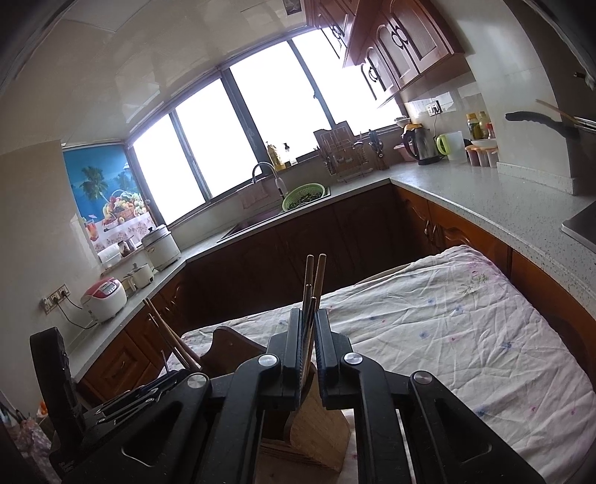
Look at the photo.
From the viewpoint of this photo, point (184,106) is 5.6 ft away.
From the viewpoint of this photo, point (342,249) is 4.5 ft away.
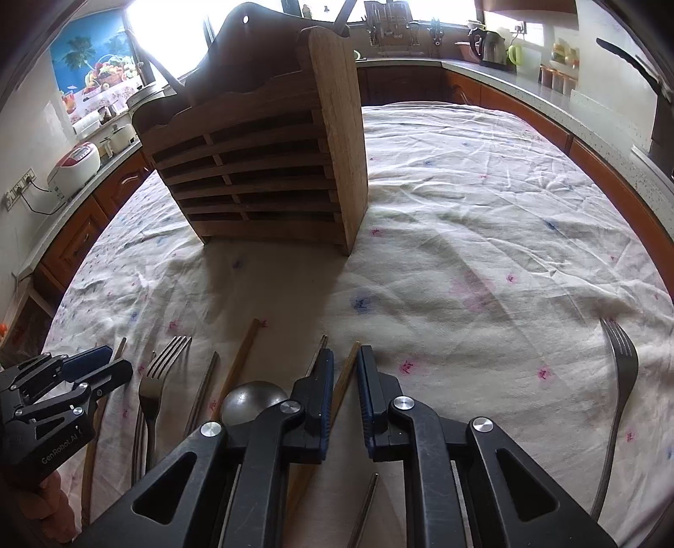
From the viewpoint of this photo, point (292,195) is 0.5 ft away.
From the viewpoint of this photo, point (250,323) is 0.5 ft away.
